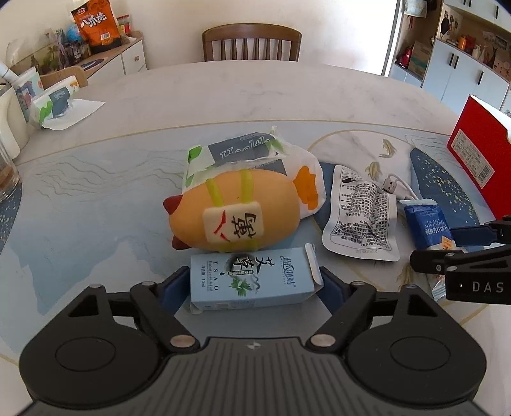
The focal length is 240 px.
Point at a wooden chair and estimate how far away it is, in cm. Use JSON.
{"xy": [252, 33], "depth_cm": 87.0}
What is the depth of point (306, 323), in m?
0.144
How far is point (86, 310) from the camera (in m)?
0.072
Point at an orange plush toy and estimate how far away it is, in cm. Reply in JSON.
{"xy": [236, 214], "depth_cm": 11.8}
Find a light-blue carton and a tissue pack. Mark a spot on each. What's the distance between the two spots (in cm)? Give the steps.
Light-blue carton: pixel (252, 282), depth: about 12.4 cm
Tissue pack: pixel (252, 160), depth: about 16.2 cm
Offset in the image plane: about 7.3 cm
Depth offset = 16.2 - 12.4 = 3.8 cm
Total distance = sqrt(offset in the image plane^2 + depth offset^2) = sqrt(7.3^2 + 3.8^2) = 8.2 cm
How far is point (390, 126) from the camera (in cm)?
31.9
